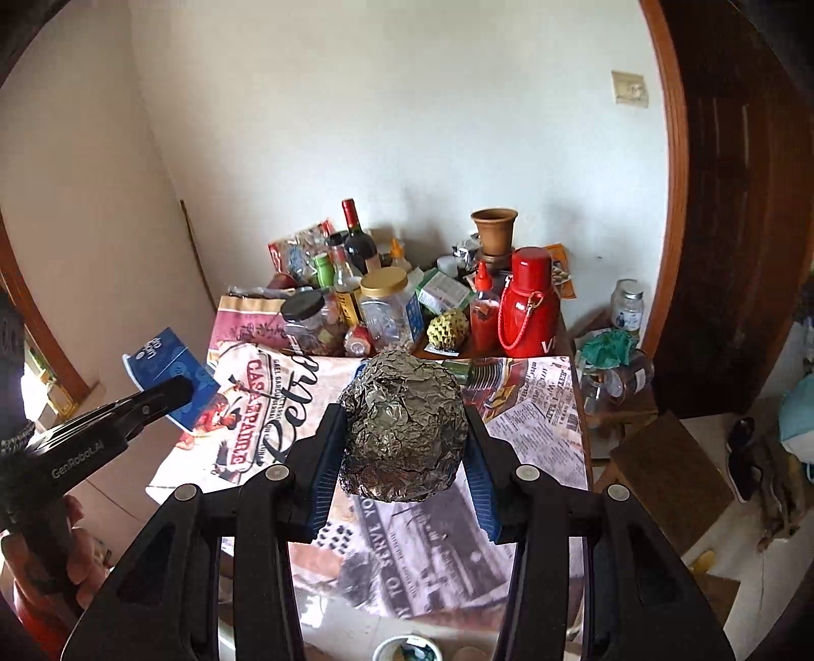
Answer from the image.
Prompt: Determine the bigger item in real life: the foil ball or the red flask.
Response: the red flask

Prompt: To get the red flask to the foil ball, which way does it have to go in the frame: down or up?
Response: down

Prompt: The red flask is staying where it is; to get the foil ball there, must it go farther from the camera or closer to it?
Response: farther

